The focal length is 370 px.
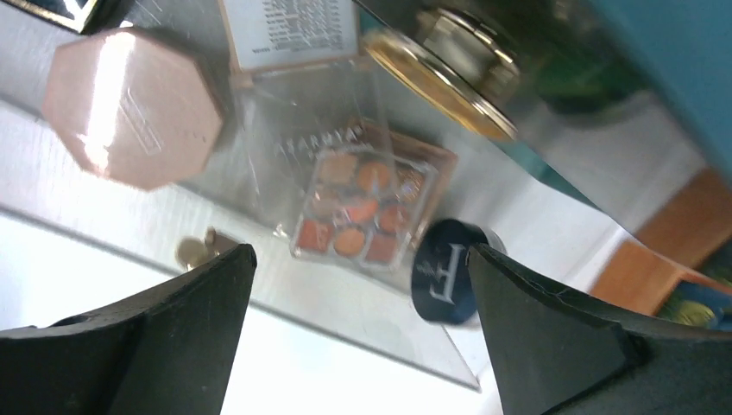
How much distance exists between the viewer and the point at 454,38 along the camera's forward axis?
79 mm

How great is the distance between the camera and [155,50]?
146mm

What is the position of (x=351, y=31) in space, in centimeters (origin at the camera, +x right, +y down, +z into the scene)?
(-0.6, -9.2, 19.3)

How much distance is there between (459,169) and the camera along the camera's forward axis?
0.799ft

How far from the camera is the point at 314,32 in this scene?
189 mm

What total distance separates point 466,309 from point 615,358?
0.146m

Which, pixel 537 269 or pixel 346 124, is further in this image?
pixel 537 269

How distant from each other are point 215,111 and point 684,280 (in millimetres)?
340

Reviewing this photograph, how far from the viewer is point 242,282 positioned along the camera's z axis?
0.439ft

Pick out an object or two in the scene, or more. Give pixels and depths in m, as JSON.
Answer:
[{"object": "gold round compact", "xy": [436, 86], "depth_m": 0.083}, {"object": "dark blue round compact", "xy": [445, 272], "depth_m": 0.218}, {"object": "gold knob", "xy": [194, 251], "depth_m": 0.176}, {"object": "pink octagonal compact", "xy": [131, 107], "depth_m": 0.151}, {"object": "white-labelled box", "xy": [288, 30], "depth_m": 0.186}]

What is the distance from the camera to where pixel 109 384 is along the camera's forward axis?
0.065 metres

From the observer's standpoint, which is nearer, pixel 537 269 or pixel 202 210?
pixel 202 210

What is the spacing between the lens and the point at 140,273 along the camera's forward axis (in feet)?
0.704

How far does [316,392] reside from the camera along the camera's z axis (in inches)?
11.31

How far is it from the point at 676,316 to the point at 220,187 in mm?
325

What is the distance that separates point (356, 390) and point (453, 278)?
0.147 meters

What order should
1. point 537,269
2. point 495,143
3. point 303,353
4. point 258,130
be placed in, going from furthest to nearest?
point 537,269, point 303,353, point 495,143, point 258,130

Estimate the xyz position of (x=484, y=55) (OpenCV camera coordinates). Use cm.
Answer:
(2.6, -3.3, 8.0)
